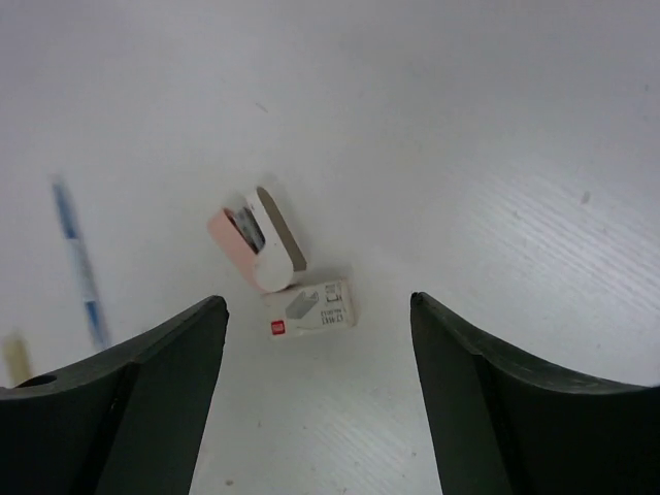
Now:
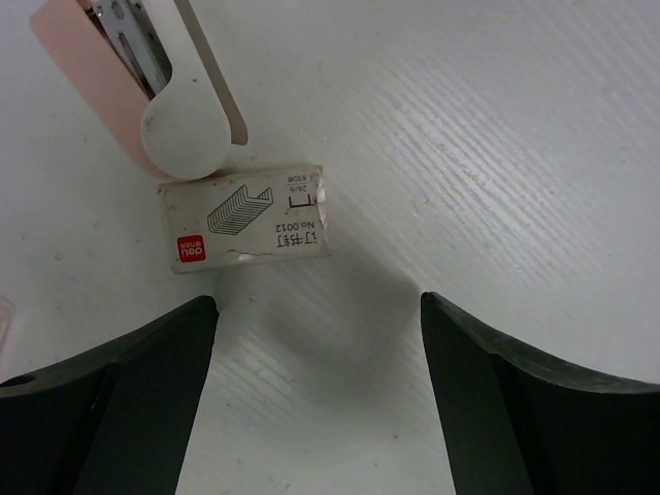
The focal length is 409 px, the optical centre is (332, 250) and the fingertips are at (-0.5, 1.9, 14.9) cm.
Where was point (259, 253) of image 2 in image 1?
[313, 328]
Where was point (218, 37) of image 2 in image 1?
[288, 216]
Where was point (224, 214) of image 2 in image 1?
[293, 308]
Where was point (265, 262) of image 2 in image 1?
[318, 333]
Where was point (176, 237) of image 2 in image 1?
[270, 322]
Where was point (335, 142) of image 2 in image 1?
[353, 263]
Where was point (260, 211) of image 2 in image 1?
[312, 305]
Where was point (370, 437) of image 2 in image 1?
[397, 454]
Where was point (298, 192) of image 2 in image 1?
[330, 293]
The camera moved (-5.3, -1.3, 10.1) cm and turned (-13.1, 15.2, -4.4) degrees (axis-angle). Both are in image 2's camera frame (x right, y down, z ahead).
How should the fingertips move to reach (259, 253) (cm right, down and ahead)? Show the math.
Match in image 1: (313, 328)
Lens distortion: small
Without the rotation = (313, 328) rotated by (13.1, -15.2, 4.4) degrees = (199, 229)
Disparity in x = 199 - 259 = -60 px
Pixels from centre = 199 - 332 = -133 px
Depth = (focal length * move right - pixels from centre * move ahead) / disparity = (409 * (-5.3) - (-133) * 10.1) / (-60) = (-2167.7 - (-1343.3)) / (-60) = -824.4 / (-60) = 13.7 cm
Right of the camera = (x - centre x) * depth / focal length = (259 - 332) * 13.7 / 409 = -2.4 cm
Down from the camera = (y - centre y) * depth / focal length = (253 - 250) * 13.7 / 409 = 0.1 cm
Offset = (right, down, depth) - fingertips = (-2.4, 0.1, 13.7) - (-0.5, 1.9, 14.9) = (-1.9, -1.8, -1.2) cm
Is that point where the fingertips would close? no
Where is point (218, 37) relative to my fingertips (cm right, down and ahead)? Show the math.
Match in image 1: (288, 216)
Lens distortion: small
Without the rotation = (288, 216) rotated by (13.1, -15.2, 4.4) degrees = (174, 104)
Disparity in y = 104 - 37 = 67 px
Pixels from centre = 104 - 250 = -146 px
Depth = (focal length * move down - pixels from centre * move ahead) / disparity = (409 * (-1.3) - (-146) * 10.1) / 67 = (-531.7 - (-1474.6)) / 67 = 942.9 / 67 = 14.1 cm
Right of the camera = (x - centre x) * depth / focal length = (218 - 332) * 14.1 / 409 = -3.9 cm
Down from the camera = (y - centre y) * depth / focal length = (37 - 250) * 14.1 / 409 = -7.3 cm
Offset = (right, down, depth) - fingertips = (-3.9, -7.3, 14.1) - (-0.5, 1.9, 14.9) = (-3.4, -9.2, -0.8) cm
Is that point where the fingertips would close? no
